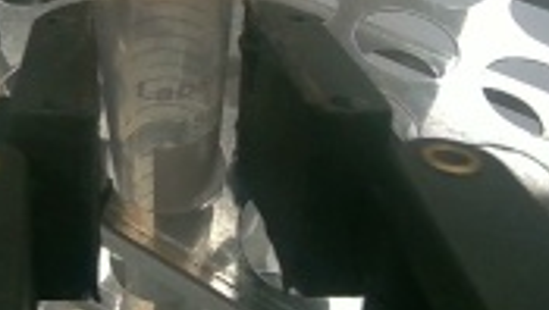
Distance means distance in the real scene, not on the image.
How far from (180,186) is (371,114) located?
0.03m

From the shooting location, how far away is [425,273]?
6.9 centimetres

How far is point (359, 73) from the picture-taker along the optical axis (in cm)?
8.6

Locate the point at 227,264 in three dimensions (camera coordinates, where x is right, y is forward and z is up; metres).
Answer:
(-0.007, 0.093, -0.014)

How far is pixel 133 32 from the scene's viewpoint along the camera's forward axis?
7.0 cm

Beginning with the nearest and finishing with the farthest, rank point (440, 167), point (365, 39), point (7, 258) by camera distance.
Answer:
point (7, 258), point (440, 167), point (365, 39)

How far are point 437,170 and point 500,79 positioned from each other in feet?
0.20

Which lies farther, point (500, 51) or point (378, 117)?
point (500, 51)

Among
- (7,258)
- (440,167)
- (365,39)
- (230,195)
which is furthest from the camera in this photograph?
(365,39)

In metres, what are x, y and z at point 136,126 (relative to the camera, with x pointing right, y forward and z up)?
(-0.017, 0.082, 0.003)

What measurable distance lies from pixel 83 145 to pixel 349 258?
3.5 cm

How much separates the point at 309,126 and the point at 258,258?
0.02 metres

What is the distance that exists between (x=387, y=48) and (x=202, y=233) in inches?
2.26

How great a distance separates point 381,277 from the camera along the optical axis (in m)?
0.08

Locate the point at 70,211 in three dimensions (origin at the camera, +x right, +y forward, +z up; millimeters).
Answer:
(-23, 76, -7)

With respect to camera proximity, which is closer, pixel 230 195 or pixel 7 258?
pixel 7 258

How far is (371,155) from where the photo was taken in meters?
0.08

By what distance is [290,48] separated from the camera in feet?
0.29

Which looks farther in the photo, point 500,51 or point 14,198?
point 500,51

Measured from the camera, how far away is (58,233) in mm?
77

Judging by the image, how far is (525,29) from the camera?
0.482ft

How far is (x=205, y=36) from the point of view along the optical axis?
73mm

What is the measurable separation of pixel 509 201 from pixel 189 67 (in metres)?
0.03
